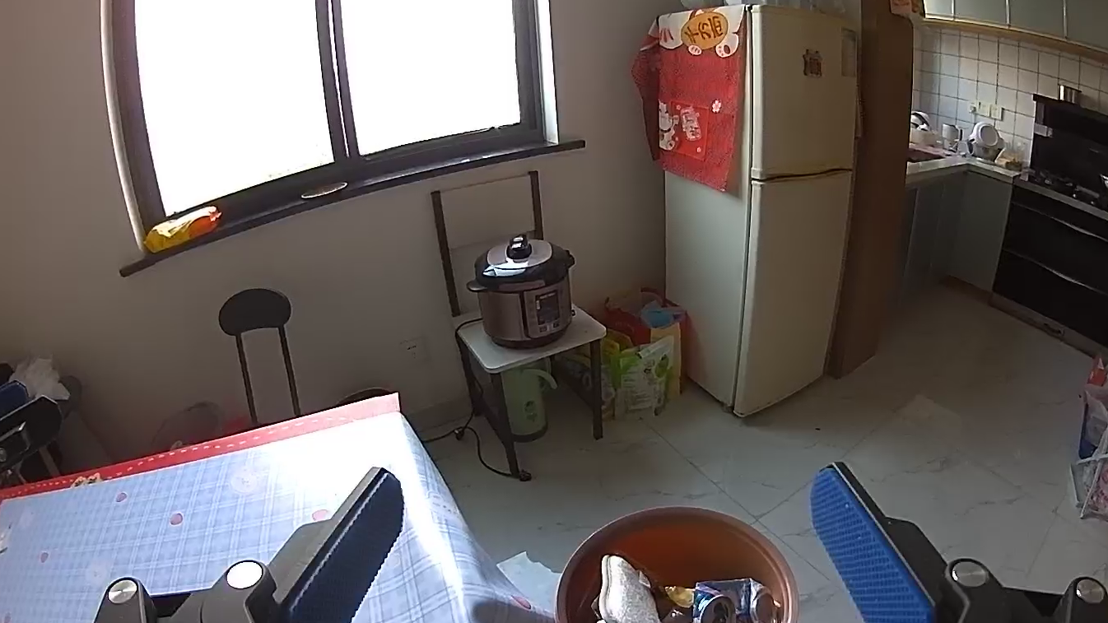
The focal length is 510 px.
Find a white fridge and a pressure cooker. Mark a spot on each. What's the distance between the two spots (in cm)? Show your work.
White fridge: pixel (753, 257), depth: about 146.8 cm
Pressure cooker: pixel (520, 283), depth: about 134.7 cm
Offset in the image plane: about 67.8 cm
Depth offset = 146.8 - 134.7 = 12.1 cm
Straight-line distance = sqrt(offset in the image plane^2 + depth offset^2) = sqrt(67.8^2 + 12.1^2) = 68.9 cm
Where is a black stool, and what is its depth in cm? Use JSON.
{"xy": [255, 309], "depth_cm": 115.0}
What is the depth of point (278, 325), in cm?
118.9
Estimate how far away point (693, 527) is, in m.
0.580
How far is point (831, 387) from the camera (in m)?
1.900
